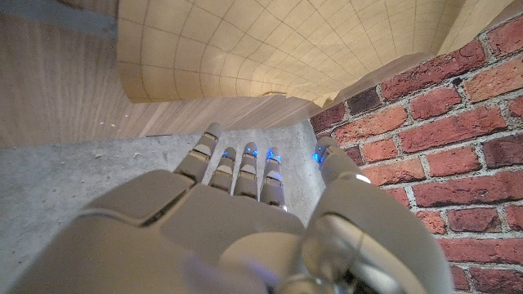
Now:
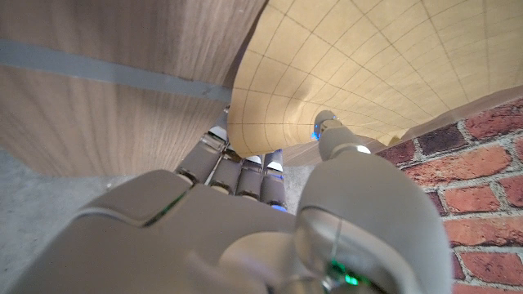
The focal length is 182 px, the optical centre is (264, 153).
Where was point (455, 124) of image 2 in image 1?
[374, 87]
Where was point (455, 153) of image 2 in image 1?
[372, 112]
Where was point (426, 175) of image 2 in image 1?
[351, 132]
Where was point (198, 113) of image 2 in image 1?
[105, 61]
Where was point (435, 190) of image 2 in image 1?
[357, 145]
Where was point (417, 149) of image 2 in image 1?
[347, 111]
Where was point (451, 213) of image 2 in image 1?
[367, 162]
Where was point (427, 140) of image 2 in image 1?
[354, 102]
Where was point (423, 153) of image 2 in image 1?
[351, 113]
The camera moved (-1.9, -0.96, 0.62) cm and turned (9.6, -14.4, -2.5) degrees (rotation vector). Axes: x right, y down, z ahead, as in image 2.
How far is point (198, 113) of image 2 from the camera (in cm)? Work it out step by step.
Match in image 1: (105, 61)
Lens distortion: small, but non-square pixels can throw off triangulation
Estimated depth ≈ 16.8 cm
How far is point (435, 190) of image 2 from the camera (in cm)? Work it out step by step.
Match in image 1: (357, 145)
Lens distortion: small
Corrected for the turn = (357, 145) rotated by (-9.6, 14.4, 2.5) degrees = (426, 183)
Disparity in x = 426 - 435 = -9 px, too small to triangulate
Estimated depth ≈ 47.4 cm
